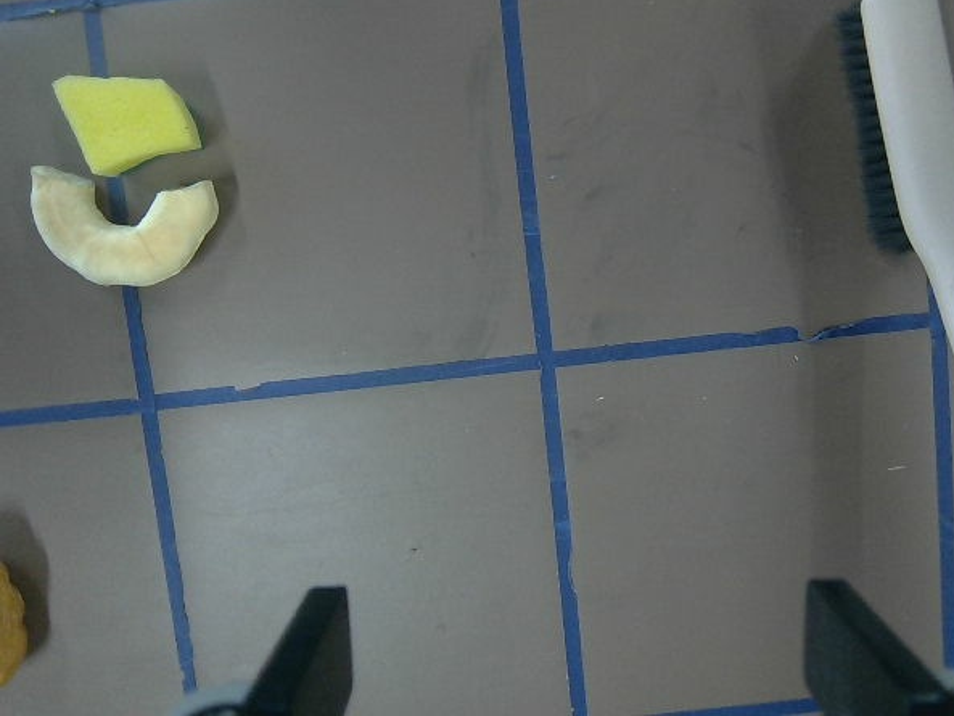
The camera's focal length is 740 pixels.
To get the tool pointing straight at the cream crescent rind at pixel (123, 232), which way do I go and by how much? Round it.
Left by 0.24 m, up by 0.09 m.
on the wrist cam picture how far up or down is the yellow scrap at pixel (127, 123) from where the fingers aim
Round it.
Up by 0.15 m.
Approach-axis distance from fingertips to the cream crescent rind at pixel (123, 232), please. Round it.
Approximately 0.27 m.
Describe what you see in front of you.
You are looking down at a grey-brown surface divided into a grid by blue lines. A yellow piece and a cream crescent lie at the upper left, a brush with a white handle is at the upper right, and part of an orange-brown object shows at the left edge. Your two dark gripper fingers are visible along the bottom, with nothing between them.
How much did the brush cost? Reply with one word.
Unknown
Quick one: lateral offset from the jaws to the yellow scrap at pixel (127, 123)? Round it.
Left by 0.23 m.
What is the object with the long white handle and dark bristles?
It is a brush.
